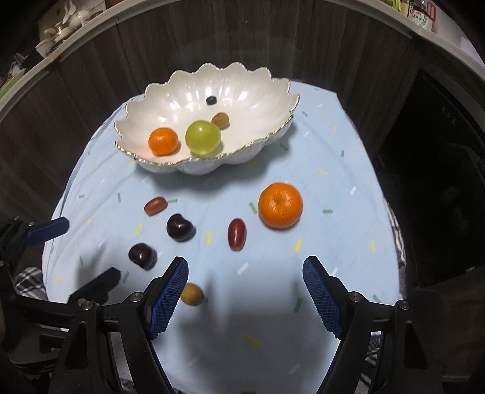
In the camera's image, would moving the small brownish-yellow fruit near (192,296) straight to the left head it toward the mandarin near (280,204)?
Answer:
no
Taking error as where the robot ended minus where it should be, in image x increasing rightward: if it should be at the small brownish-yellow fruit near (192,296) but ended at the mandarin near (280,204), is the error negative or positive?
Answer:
positive
